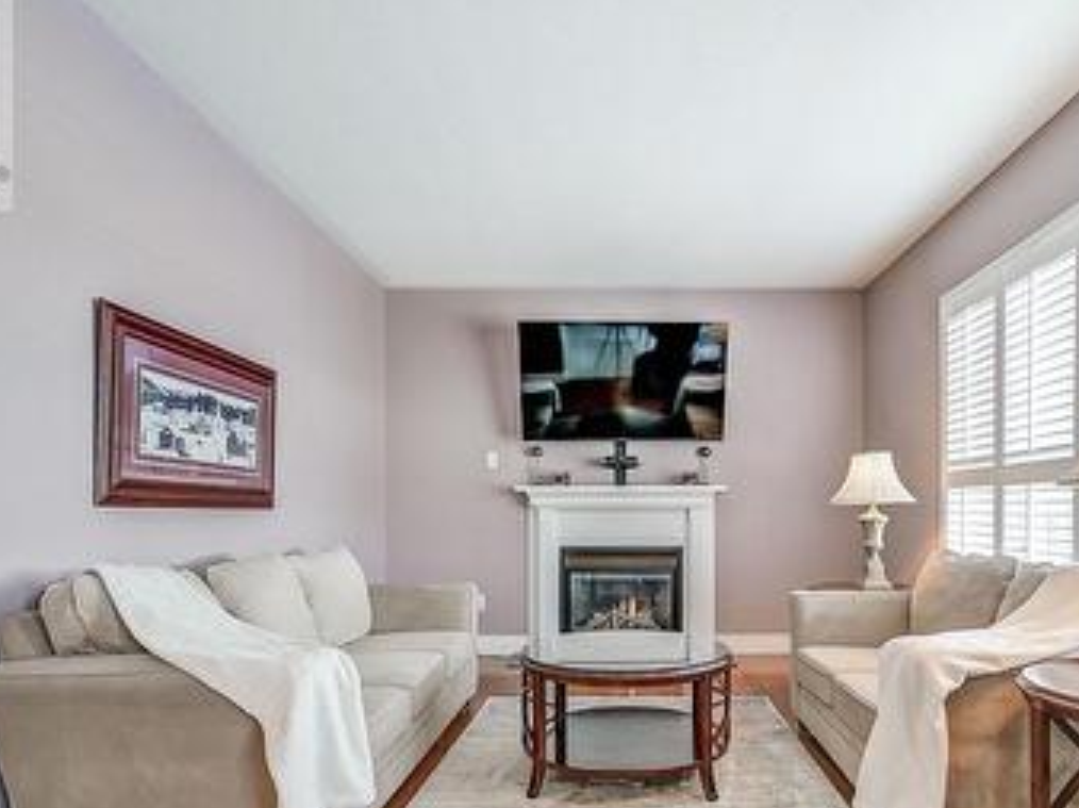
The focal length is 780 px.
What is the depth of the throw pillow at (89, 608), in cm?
220.9
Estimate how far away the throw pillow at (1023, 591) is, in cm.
285.8
